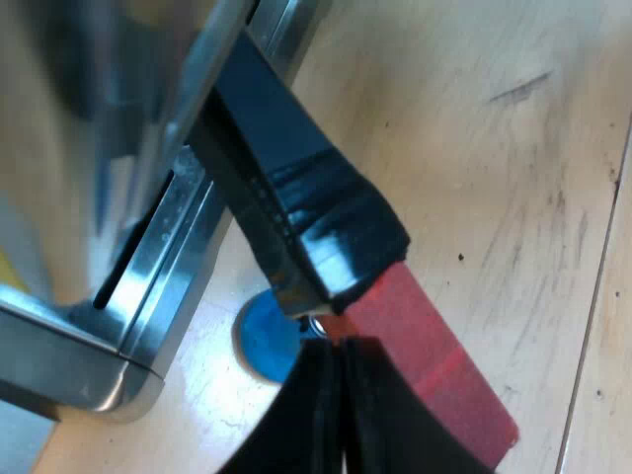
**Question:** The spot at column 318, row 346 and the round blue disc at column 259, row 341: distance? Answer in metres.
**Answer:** 0.183

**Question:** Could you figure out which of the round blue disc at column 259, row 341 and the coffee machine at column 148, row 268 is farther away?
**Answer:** round blue disc

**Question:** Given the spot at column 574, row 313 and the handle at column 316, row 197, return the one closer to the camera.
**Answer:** handle at column 316, row 197

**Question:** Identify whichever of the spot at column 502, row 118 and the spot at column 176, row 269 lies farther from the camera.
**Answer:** spot at column 502, row 118

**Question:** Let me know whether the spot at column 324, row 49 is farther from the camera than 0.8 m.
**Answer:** No

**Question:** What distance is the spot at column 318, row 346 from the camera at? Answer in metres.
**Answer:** 0.111

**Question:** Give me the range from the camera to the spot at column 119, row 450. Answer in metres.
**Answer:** 0.271

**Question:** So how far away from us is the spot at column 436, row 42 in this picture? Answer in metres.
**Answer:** 0.402

